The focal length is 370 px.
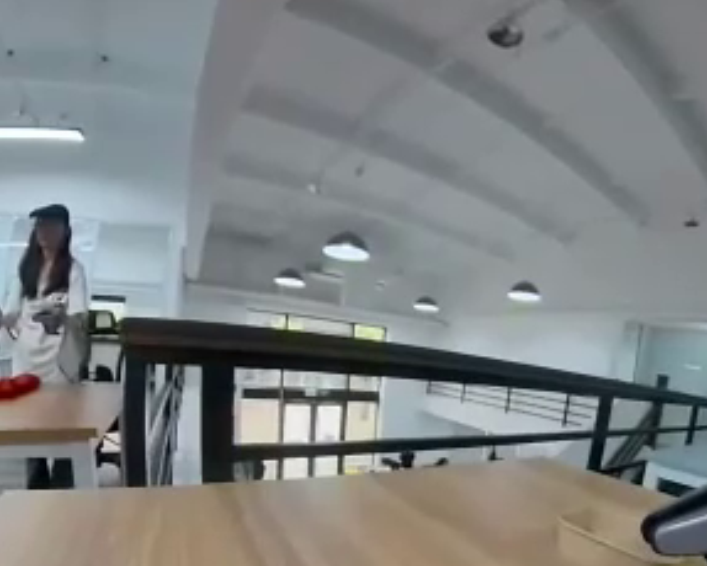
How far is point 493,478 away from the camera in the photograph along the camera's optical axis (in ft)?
2.137

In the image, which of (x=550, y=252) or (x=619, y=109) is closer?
(x=619, y=109)

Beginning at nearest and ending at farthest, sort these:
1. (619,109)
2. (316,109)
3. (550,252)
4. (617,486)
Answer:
(617,486) → (619,109) → (316,109) → (550,252)

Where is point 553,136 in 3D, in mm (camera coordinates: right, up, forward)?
(2124, 1818, 4021)

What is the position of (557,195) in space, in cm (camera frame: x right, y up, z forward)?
(283.0, 143.7, 509.4)

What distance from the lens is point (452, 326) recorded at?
718.6 centimetres

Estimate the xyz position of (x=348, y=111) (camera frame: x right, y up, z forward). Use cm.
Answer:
(-11.0, 193.1, 443.3)

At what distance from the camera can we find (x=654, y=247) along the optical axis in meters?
4.898

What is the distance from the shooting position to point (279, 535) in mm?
396

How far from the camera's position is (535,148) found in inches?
171.00

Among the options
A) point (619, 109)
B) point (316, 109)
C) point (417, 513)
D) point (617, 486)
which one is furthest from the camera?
point (316, 109)

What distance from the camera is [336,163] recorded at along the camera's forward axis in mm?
5379

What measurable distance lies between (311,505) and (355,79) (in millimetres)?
4217

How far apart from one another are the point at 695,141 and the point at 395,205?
13.632 ft

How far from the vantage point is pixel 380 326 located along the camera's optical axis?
23.709 feet

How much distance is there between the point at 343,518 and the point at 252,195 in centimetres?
615.9

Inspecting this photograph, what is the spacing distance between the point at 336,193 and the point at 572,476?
555.6cm

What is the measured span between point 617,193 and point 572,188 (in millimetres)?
618

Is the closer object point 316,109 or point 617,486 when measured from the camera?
point 617,486

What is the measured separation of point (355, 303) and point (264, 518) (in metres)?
6.881

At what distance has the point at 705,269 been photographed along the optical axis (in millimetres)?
4187

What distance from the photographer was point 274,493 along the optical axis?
21.24 inches

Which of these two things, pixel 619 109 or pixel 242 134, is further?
pixel 242 134
